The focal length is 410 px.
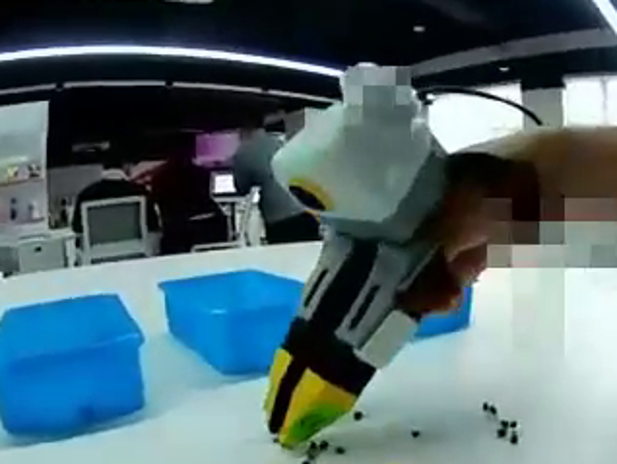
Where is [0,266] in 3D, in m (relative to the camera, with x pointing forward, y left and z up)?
(2.639, 2.508, -0.177)

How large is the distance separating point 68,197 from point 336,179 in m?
4.810

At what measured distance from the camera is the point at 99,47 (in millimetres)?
3187

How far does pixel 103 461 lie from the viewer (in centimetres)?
18.2

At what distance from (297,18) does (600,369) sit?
3673 mm

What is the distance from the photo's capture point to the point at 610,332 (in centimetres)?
36.8

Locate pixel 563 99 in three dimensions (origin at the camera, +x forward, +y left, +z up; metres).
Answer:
(4.020, -2.987, 1.692)

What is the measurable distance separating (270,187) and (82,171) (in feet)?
9.621

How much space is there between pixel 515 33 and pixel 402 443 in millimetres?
4276

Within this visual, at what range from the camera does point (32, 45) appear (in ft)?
9.165

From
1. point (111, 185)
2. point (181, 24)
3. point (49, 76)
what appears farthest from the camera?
point (49, 76)

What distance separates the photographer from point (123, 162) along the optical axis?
448.9 cm

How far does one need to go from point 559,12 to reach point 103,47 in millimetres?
4078

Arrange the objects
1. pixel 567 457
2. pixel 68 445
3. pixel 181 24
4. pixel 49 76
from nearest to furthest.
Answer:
pixel 567 457 < pixel 68 445 < pixel 181 24 < pixel 49 76

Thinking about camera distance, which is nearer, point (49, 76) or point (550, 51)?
point (550, 51)

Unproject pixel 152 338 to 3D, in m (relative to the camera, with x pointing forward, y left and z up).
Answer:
(0.399, 0.166, -0.109)

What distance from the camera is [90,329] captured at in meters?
0.359

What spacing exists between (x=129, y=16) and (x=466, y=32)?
3.045 metres

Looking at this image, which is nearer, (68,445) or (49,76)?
(68,445)

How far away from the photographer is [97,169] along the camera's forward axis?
14.198ft

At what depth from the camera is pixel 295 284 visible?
1.374 feet

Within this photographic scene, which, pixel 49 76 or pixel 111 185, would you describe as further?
pixel 49 76

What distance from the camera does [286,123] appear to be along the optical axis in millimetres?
5621
